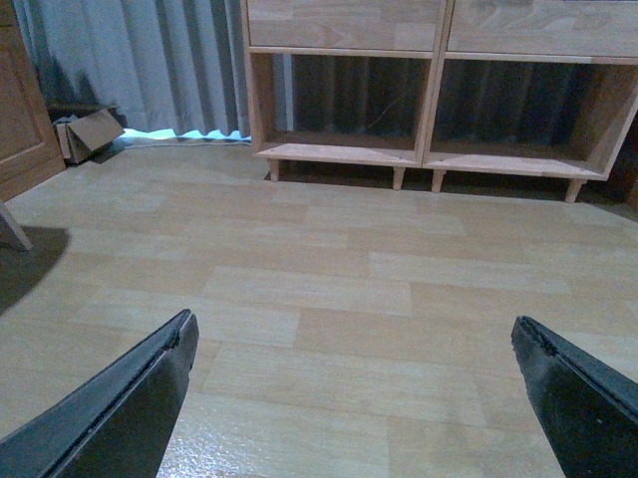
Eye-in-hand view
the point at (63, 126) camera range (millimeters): 1516
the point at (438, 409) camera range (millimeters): 669
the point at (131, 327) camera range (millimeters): 820
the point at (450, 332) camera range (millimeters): 822
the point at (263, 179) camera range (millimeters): 1487
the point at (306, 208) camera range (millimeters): 1285
